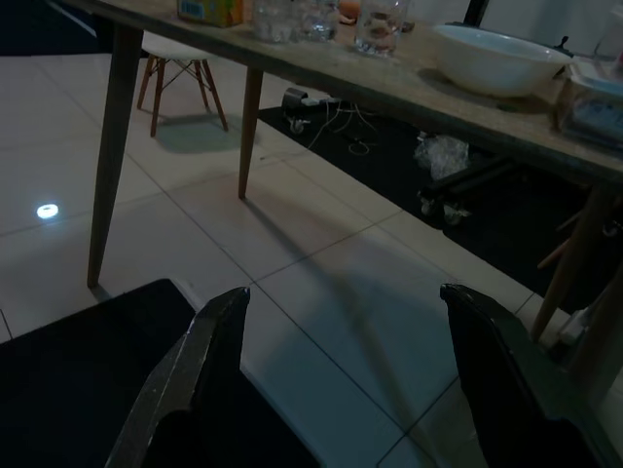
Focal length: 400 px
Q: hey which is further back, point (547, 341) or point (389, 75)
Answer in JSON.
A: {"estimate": "point (547, 341)"}
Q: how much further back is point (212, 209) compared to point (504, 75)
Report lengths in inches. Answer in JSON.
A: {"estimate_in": 30.5}
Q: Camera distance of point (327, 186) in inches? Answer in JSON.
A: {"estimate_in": 51.1}
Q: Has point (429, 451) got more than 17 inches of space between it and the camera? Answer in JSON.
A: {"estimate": true}
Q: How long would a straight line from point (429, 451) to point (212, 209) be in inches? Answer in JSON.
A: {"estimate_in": 30.4}
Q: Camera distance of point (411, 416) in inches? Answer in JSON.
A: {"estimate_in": 28.8}
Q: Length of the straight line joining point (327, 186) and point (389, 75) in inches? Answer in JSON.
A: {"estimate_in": 37.0}
